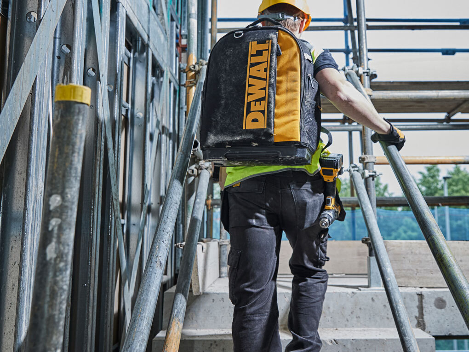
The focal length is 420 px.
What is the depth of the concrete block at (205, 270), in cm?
281.4
